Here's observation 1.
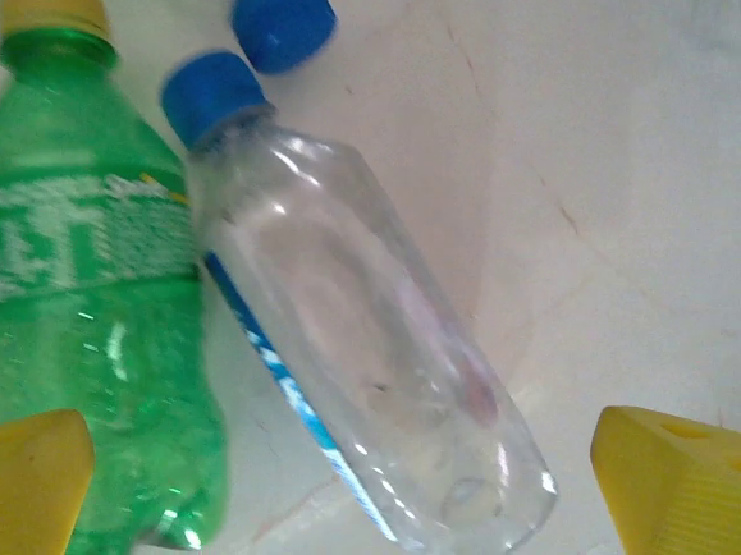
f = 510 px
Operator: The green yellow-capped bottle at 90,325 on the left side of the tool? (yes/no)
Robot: Yes.
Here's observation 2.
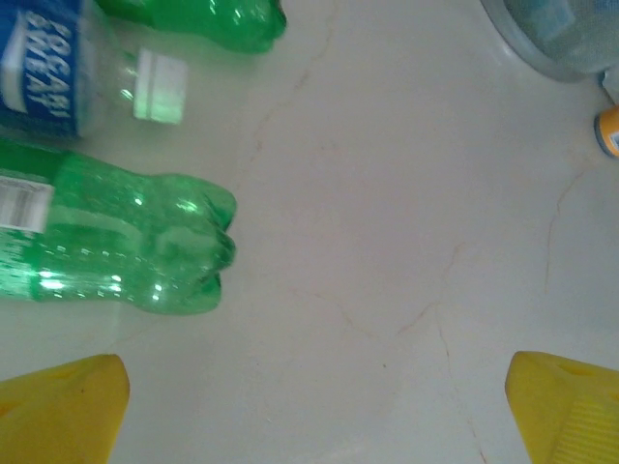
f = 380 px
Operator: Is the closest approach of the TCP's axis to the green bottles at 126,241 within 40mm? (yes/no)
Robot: No.
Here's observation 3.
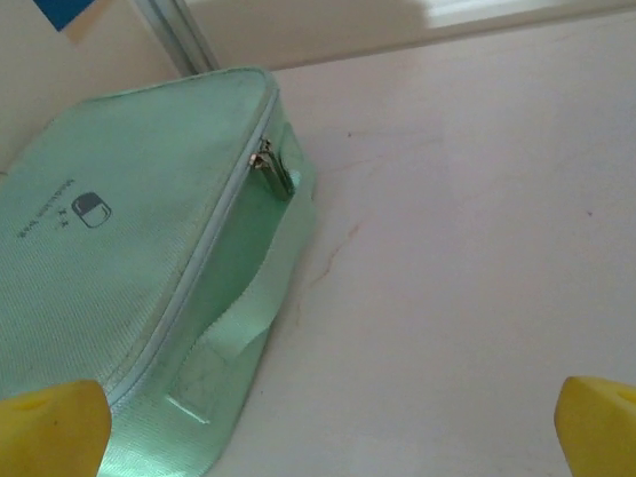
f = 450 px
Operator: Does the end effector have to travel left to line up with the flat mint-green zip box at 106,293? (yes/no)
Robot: Yes.
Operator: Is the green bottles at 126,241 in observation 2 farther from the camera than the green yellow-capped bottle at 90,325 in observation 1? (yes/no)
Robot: Yes.
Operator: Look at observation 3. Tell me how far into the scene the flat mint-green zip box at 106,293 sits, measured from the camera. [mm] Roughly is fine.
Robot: 210
